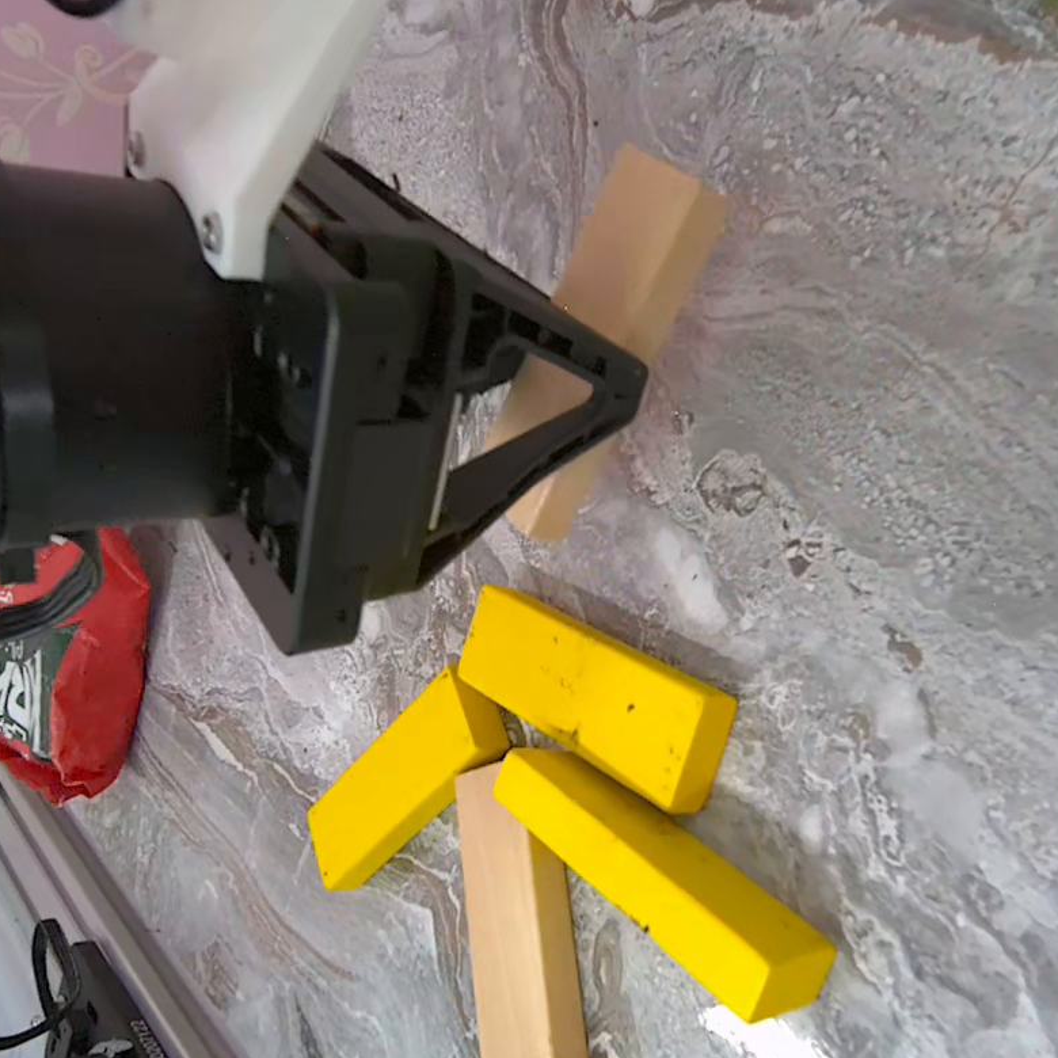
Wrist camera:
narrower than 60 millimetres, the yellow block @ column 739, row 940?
Yes
